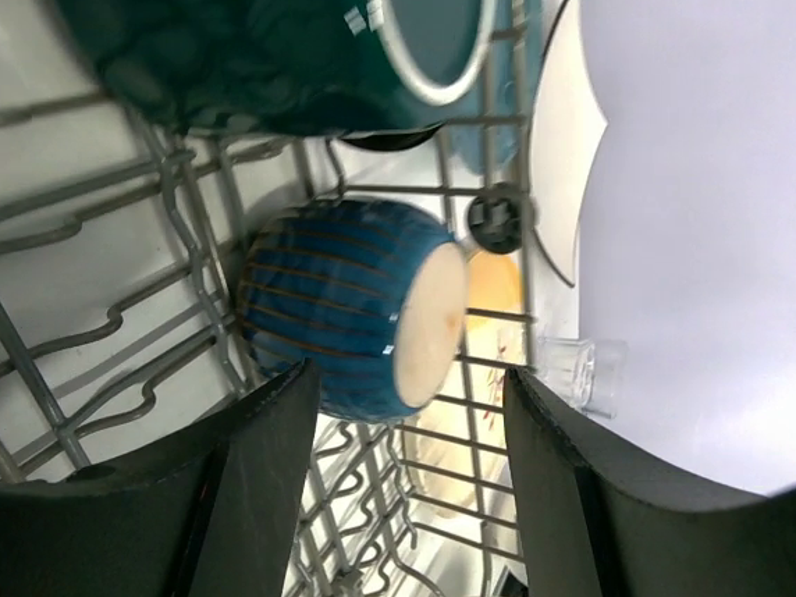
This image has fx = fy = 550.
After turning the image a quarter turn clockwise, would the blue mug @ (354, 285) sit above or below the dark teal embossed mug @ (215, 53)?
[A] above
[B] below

[B] below

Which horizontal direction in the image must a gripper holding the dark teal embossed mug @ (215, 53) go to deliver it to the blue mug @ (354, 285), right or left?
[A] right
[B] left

[A] right

